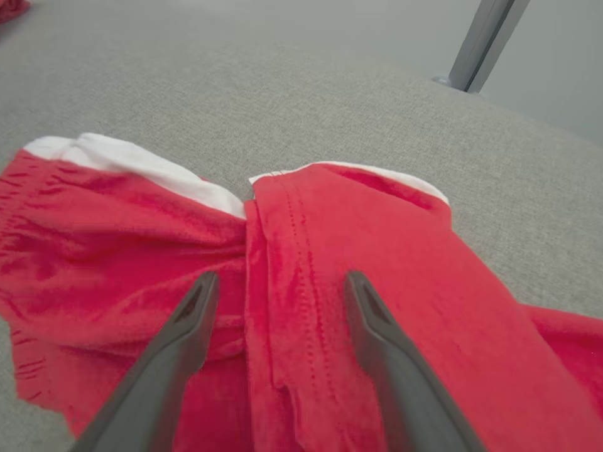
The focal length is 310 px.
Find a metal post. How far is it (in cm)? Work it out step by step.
Location: (497, 17)
Endpoints: (468, 31), (500, 51)
Size in pixels = sqrt((500 - 468)^2 + (51 - 31)^2) = 38 px
Physical size ≈ 6.0 cm
Distance from the camera = focal length * physical size / size in pixels = 310 * 6.0 / 38 = 48.9 cm
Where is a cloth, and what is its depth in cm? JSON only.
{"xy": [97, 230], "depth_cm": 10.2}
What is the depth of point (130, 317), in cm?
10.2
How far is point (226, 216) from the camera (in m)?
0.115
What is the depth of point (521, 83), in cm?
46.6
